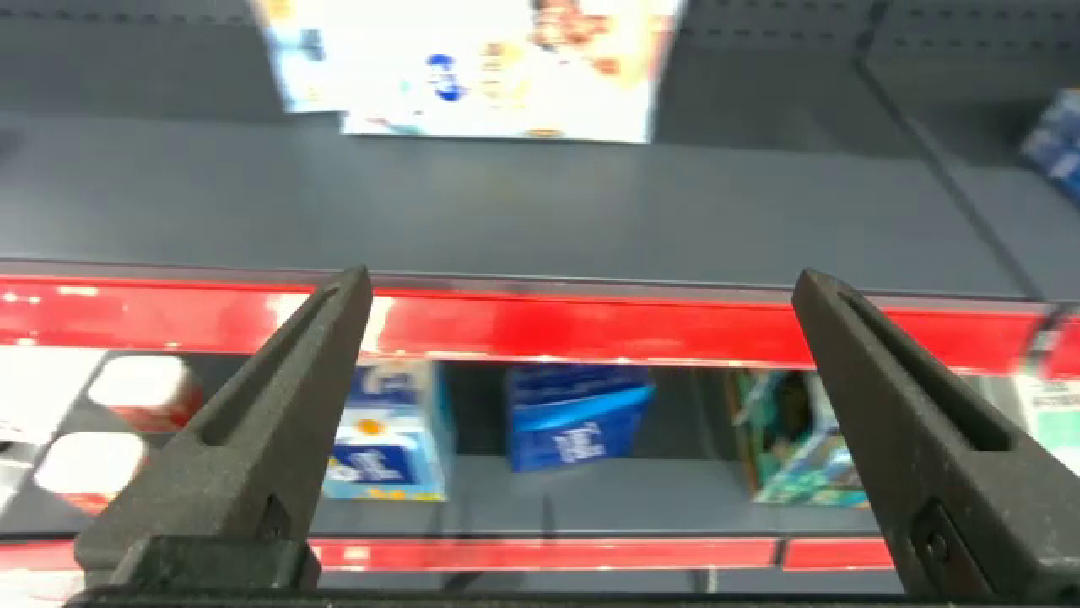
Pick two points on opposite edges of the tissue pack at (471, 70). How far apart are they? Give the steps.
Actual size ≈ 20.1 cm
Edges: (336, 70), (662, 70)
Size in the image = 662 - 336 = 326 px
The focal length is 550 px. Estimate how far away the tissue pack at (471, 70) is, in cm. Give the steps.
Depth = focal length · actual size / size in the image = 550 · 20.1 / 326 = 33.9 cm
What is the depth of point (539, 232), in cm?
32.5
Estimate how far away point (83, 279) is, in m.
0.29
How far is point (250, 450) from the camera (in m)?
0.08
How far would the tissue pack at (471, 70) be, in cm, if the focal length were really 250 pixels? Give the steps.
Depth = focal length · actual size / size in the image = 250 · 20.1 / 326 = 15.4 cm
